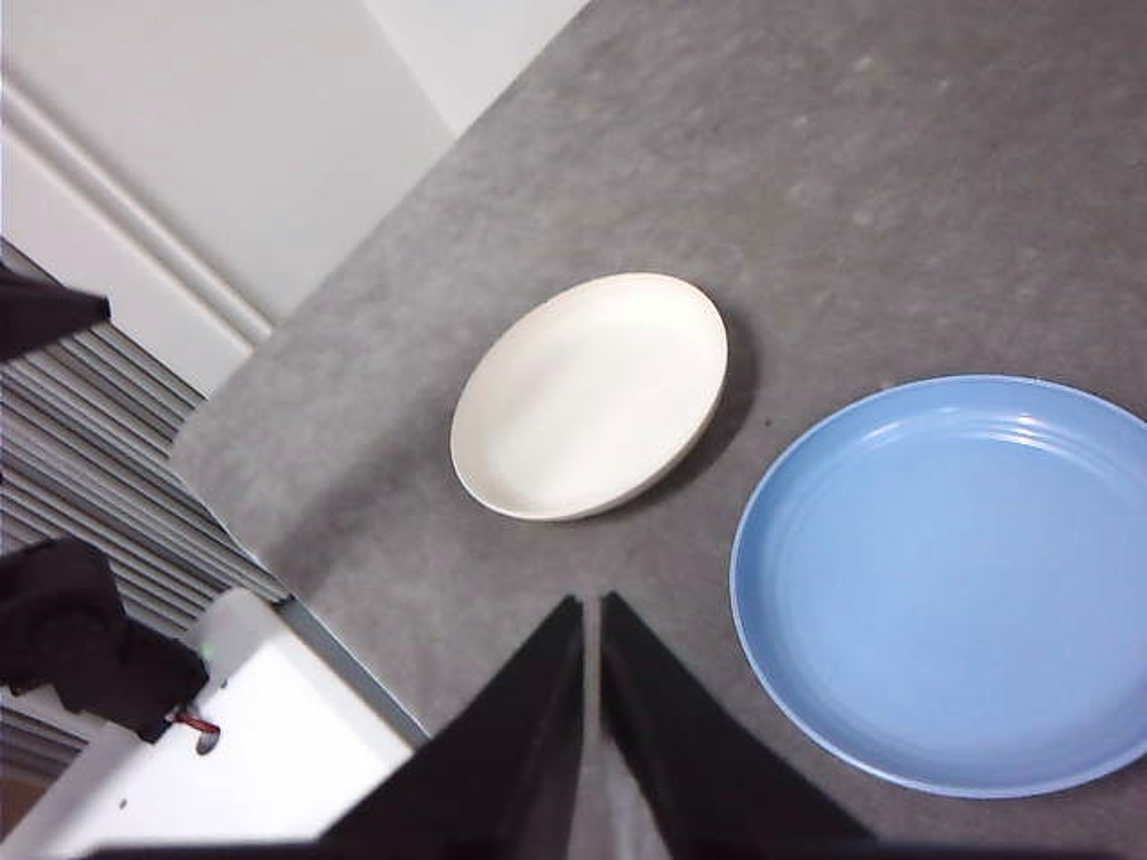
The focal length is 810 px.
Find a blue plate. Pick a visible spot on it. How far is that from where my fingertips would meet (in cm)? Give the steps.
Where the fingertips would meet: at (594, 621), depth: about 12.3 cm
Blue plate: at (938, 583), depth: about 36.9 cm
Forward = object depth - fingertip depth = 36.9 - 12.3 = 24.6 cm
Right of the fingertips: about 15.8 cm
Down from the fingertips: about 4.1 cm
Straight-line distance = sqrt(forward^2 + right^2 + down^2) = sqrt(24.6^2 + 15.8^2 + 4.1^2) = 29.5 cm
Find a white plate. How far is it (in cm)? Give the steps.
Location: (595, 393)
Edges: (484, 503), (697, 290)
Size in the image = sqrt((697 - 484)^2 + (503 - 290)^2) = 301 px
Real size: about 19.4 cm
Distance from the camera = focal length * real size / size in the image = 810 * 19.4 / 301 = 52.2 cm
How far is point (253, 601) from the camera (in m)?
0.584
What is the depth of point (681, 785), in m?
0.073
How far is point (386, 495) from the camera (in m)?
0.588
